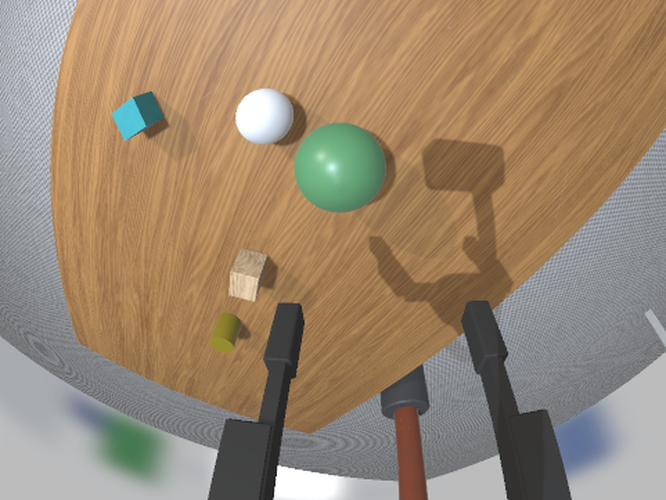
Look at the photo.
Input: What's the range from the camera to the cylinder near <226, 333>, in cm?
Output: ~34.0cm.
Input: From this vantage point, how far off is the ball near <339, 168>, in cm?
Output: ~18.3cm.
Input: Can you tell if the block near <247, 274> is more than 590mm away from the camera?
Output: No.
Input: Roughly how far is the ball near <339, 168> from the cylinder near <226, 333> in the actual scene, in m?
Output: ~0.255m.
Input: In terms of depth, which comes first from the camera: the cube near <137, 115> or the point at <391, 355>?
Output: The cube near <137, 115>.
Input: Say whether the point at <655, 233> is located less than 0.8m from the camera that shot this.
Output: No.
